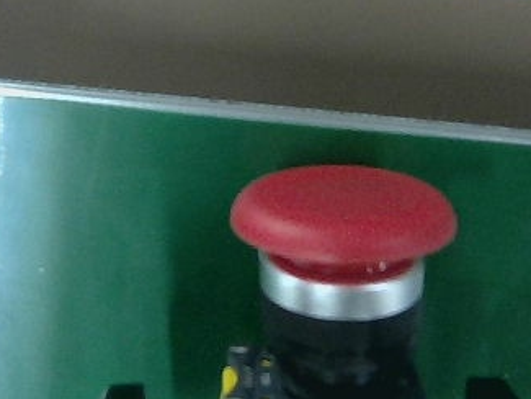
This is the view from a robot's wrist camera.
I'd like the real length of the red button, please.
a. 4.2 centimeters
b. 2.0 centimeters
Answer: a
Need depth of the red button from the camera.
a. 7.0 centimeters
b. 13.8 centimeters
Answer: b
